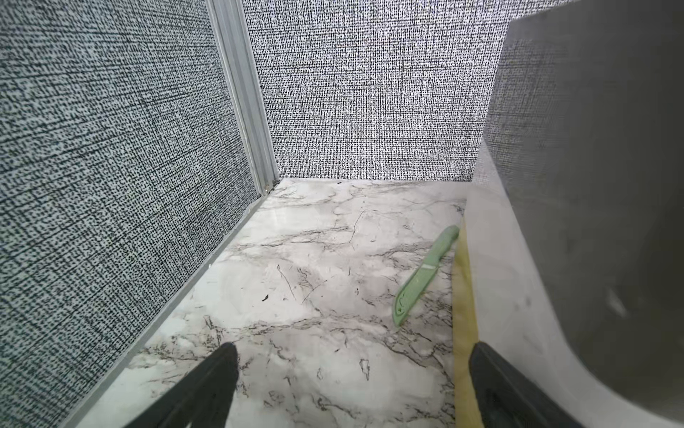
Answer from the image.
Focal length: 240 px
(1) Does the pale green plastic knife at (x=409, y=293) appear on the right-hand side relative to the gripper? (Y/N)
Solution: Y.
(2) How much reach is still needed along the approach axis to get level with the pale green plastic knife at (x=409, y=293) (centimetres)? No need to be exact. Don't use digits.
Solution: Twelve centimetres.
